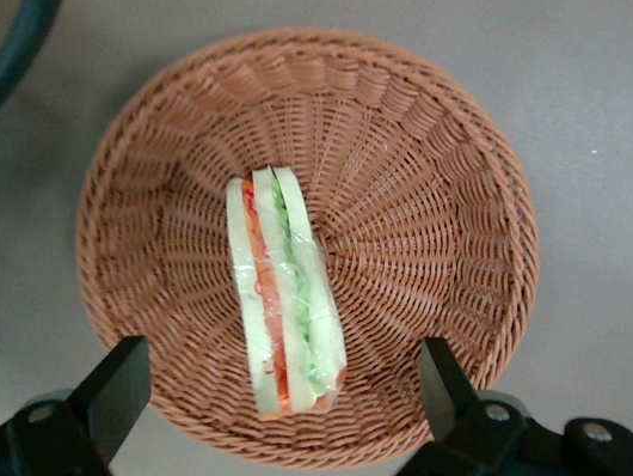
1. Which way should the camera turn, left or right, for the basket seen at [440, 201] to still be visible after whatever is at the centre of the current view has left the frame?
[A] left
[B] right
B
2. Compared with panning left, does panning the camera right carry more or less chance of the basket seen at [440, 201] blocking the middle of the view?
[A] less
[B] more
B
